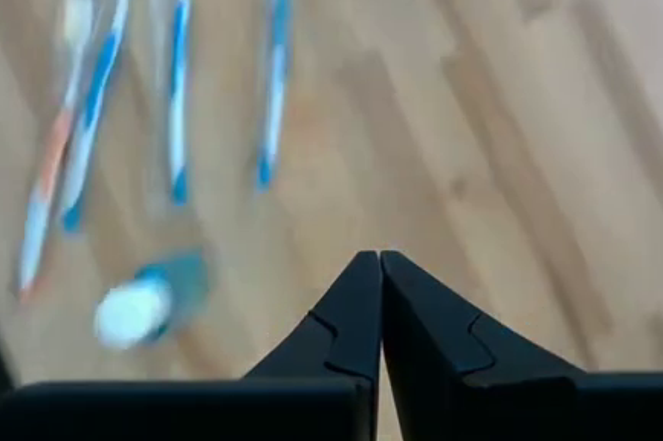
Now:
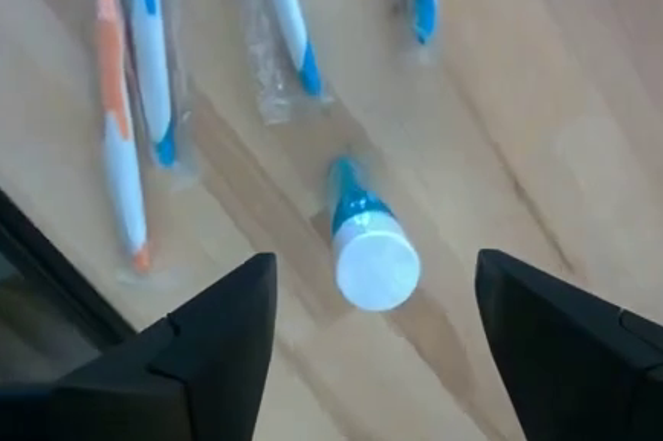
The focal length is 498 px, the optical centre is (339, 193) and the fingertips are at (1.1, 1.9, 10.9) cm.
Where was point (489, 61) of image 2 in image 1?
[309, 213]
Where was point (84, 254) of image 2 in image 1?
out of view
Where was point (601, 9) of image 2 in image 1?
[393, 195]
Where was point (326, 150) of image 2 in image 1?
[184, 247]
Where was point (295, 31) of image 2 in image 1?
[175, 152]
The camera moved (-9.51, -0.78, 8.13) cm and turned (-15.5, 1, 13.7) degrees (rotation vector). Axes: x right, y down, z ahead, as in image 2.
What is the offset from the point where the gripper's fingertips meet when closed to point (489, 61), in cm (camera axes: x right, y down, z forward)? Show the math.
In image 1: (309, 213)
Lens distortion: small
Without the rotation = (309, 213) rotated by (15.5, -1, -13.7) degrees = (289, 85)
Disparity in x = 289 − 489 = -200 px
Pixels from centre = 289 − 339 = -50 px
Depth = (focal length × move right − pixels from centre × move ahead) ÷ disparity = (498 × (-9.51) − (-50) × 8.13) ÷ (-200) = (-4735.98 − (-406.5)) ÷ (-200) = -4329.48 ÷ (-200) = 21.6 cm
Right of the camera = (x − centre x) × depth ÷ focal length = (489 − 339) × 21.6 ÷ 498 = 6.5 cm
Down from the camera = (y − centre y) × depth ÷ focal length = (61 − 193) × 21.6 ÷ 498 = -5.7 cm
From the fingertips = (right, down, depth) − fingertips = (6.5, -5.7, 21.6) − (1.1, 1.9, 10.9) = (5.4, -7.6, 10.7) cm
Would the fingertips close on that exact spot? no
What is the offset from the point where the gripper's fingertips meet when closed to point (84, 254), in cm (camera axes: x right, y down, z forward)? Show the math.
In image 1: out of view, so can't triangulate
Estimated depth ≈ 22.9 cm
Right of the camera = (x − centre x) × depth ÷ focal length = (84 − 339) × 22.9 ÷ 498 = -11.7 cm
Down from the camera = (y − centre y) × depth ÷ focal length = (254 − 193) × 22.9 ÷ 498 = 2.8 cm
From the fingertips = (right, down, depth) − fingertips = (-11.7, 2.8, 22.9) − (1.1, 1.9, 10.9) = (-12.8, 0.9, 12.0) cm
Would the fingertips close on that exact spot? no
